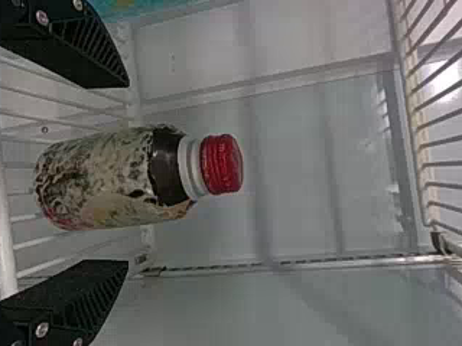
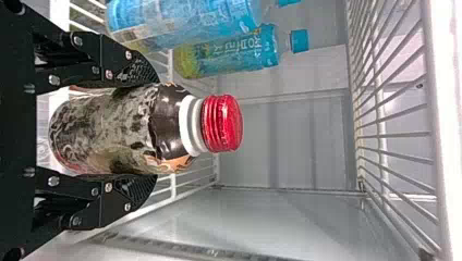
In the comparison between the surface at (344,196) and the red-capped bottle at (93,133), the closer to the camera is the red-capped bottle at (93,133).
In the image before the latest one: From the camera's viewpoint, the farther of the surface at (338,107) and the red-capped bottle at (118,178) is the surface at (338,107).
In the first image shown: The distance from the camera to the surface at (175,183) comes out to 186 mm.
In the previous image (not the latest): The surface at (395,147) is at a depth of 304 mm.
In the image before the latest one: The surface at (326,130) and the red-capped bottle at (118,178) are 220 mm apart.
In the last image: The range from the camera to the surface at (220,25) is 226 mm.
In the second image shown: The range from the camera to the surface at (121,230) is 253 mm.
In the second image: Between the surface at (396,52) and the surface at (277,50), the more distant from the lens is the surface at (277,50).
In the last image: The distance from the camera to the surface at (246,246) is 209 mm.
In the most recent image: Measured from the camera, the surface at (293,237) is 227 mm away.
